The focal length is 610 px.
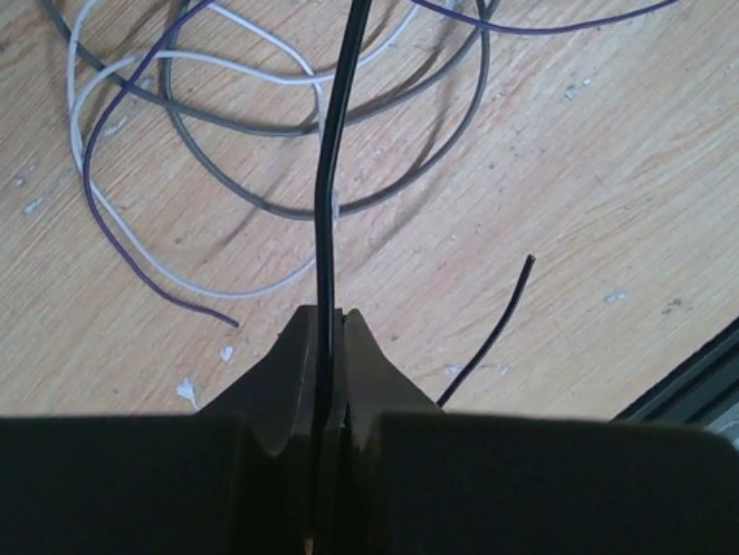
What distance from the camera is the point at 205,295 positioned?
228 mm

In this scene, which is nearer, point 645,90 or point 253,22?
point 253,22

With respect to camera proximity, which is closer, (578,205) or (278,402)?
(278,402)

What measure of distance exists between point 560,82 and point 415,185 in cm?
6.5

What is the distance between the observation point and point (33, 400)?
0.751 ft

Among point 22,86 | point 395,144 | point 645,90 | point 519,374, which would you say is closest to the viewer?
point 22,86

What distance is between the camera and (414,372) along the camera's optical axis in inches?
11.24

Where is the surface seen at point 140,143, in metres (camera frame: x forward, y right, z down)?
(0.191, -0.074, -0.044)

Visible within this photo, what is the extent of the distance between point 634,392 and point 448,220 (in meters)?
0.175

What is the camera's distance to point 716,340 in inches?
13.61

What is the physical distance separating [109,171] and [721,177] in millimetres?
258

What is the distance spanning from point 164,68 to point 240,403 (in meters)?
0.132

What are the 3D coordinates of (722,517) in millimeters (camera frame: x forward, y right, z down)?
(33, 18, 12)

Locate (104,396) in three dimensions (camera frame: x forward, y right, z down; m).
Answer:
(0.238, -0.107, 0.048)

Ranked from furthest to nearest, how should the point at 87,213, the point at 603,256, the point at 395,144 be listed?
the point at 603,256, the point at 395,144, the point at 87,213

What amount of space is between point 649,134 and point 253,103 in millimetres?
164

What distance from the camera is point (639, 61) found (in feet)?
0.766

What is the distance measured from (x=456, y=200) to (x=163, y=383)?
0.139 m

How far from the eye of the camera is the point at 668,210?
0.919 ft

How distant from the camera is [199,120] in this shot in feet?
0.634

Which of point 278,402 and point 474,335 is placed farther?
point 474,335

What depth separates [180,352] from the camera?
238 mm

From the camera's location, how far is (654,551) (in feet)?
0.104
